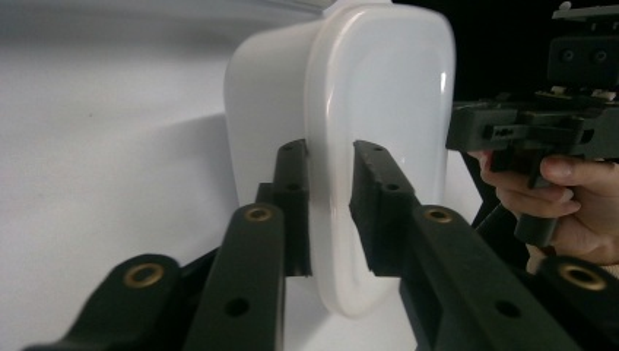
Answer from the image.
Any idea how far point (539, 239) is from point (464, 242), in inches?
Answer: Roughly 10 in.
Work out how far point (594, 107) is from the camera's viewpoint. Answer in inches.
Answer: Maybe 8 in.
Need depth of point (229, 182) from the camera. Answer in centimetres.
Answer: About 17 cm from the camera.
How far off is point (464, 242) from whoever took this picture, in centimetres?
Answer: Close to 6 cm.
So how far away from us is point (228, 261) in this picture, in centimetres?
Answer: The camera is 6 cm from point (228, 261).
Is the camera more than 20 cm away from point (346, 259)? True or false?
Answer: false
